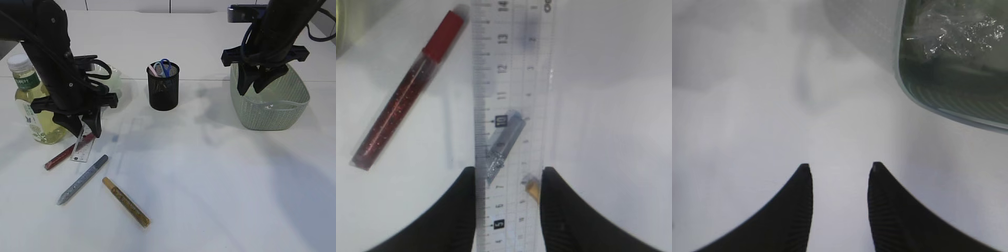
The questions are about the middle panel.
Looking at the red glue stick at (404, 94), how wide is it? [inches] 0.6 in
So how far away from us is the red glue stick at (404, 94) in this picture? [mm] 175 mm
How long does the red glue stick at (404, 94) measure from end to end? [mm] 128 mm
